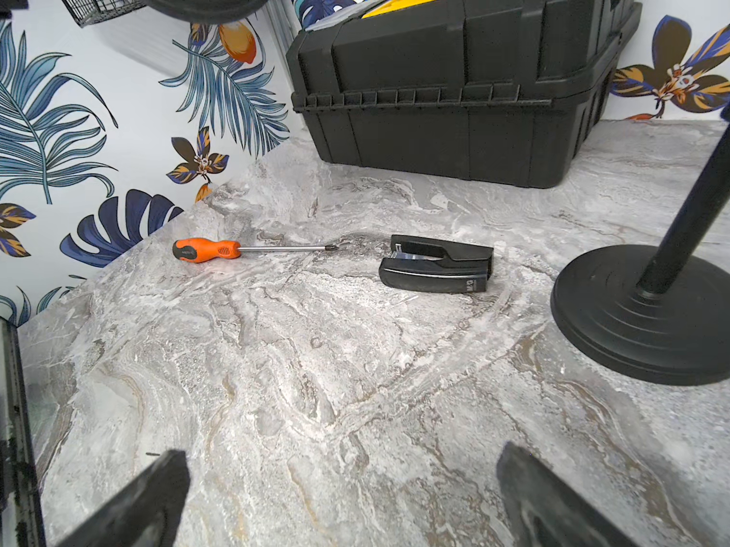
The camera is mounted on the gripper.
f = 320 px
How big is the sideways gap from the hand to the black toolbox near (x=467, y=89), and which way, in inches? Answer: Right 4.8 in.
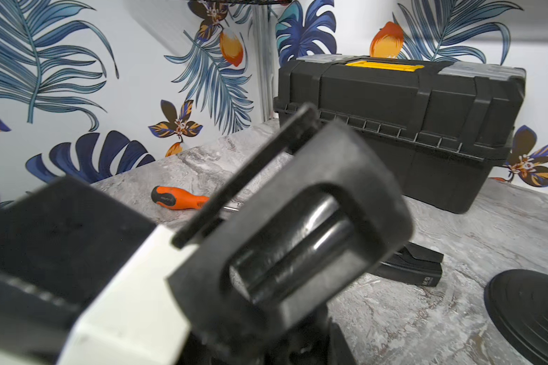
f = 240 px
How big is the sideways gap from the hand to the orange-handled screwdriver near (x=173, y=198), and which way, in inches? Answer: Left 8.2 in.
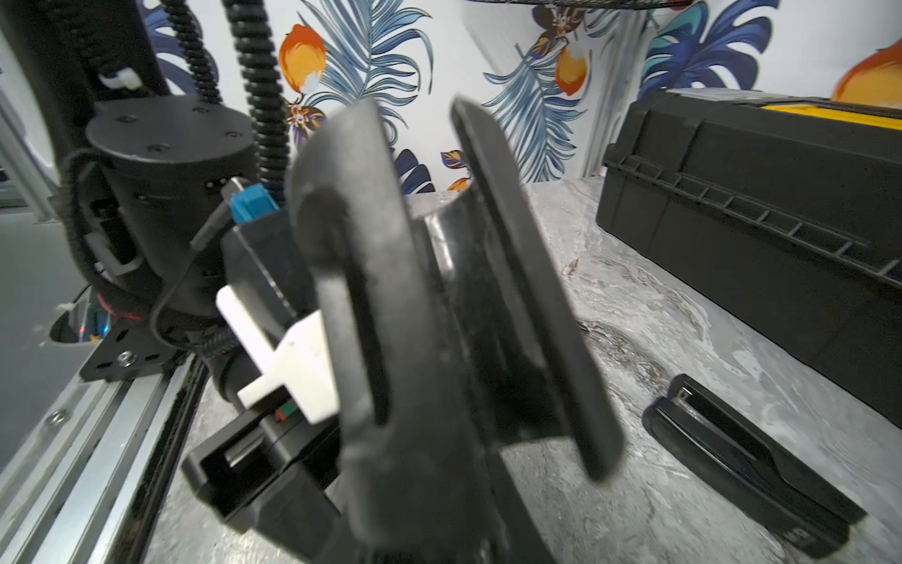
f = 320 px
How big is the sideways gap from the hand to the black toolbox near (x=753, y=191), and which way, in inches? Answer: Right 12.3 in.
